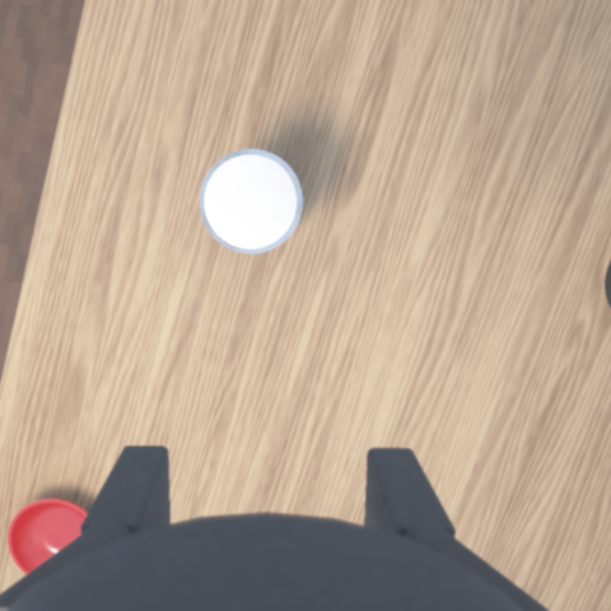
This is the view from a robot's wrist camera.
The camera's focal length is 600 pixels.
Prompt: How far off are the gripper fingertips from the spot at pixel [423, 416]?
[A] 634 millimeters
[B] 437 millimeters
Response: B

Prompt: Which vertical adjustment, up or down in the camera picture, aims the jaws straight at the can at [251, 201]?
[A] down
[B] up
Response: B

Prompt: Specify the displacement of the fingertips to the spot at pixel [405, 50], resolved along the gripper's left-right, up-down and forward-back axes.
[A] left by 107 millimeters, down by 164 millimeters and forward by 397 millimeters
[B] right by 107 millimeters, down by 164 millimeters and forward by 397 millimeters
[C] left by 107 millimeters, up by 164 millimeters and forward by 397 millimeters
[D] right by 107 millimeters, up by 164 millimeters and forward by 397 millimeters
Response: D

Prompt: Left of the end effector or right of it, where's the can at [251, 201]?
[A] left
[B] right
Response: A

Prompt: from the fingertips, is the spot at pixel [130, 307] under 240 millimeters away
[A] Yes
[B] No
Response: B

